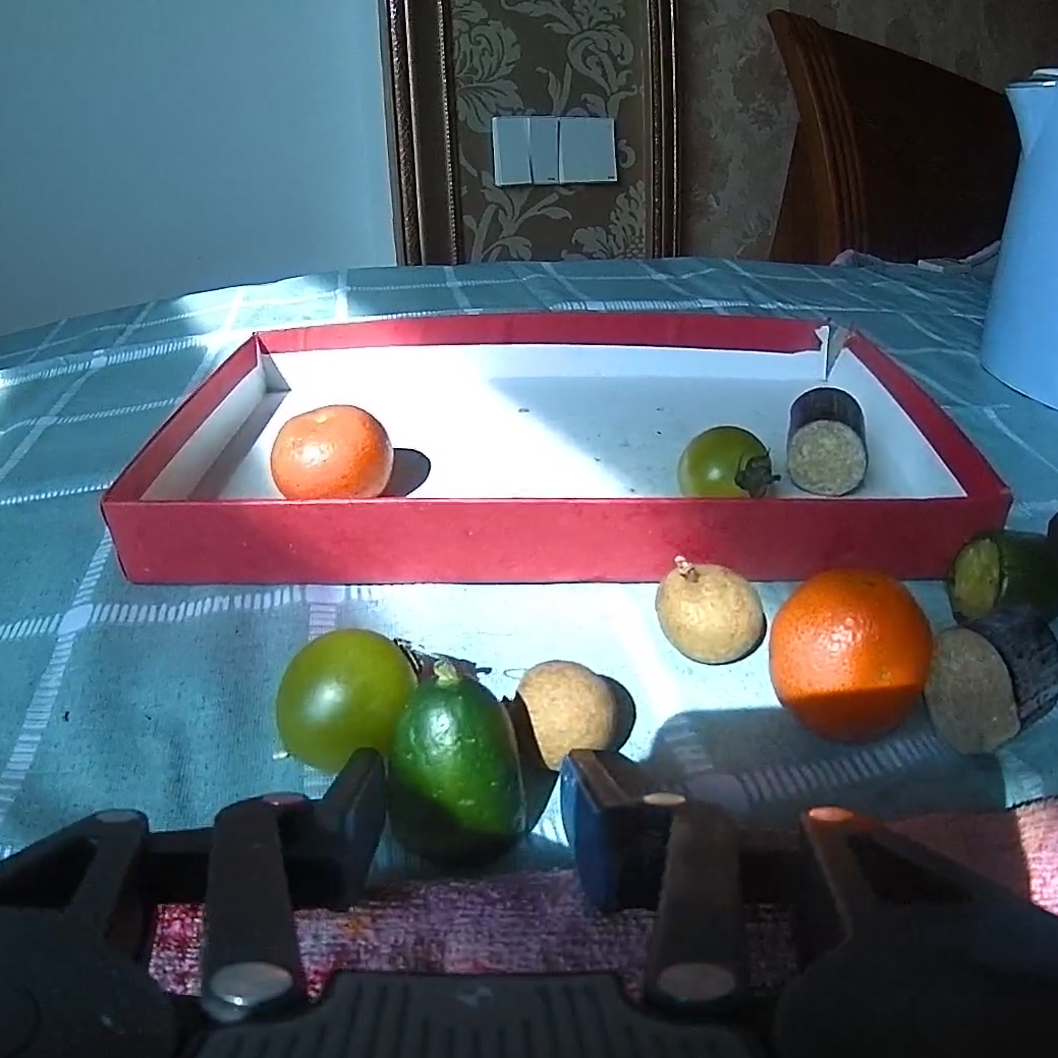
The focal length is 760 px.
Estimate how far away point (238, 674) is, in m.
0.210
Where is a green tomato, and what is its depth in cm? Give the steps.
Location: (345, 687)
Endpoints: (311, 766), (370, 632)
Span in the image = √((370 - 311)² + (766 - 632)²) = 146 px
True span ≈ 3.4 cm
Distance from the camera = focal length · true span / span in the image = 760 · 3.4 / 146 = 17.7 cm
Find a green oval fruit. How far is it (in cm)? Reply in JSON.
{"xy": [453, 761], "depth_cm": 14.6}
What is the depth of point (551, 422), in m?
0.336
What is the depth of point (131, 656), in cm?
21.8
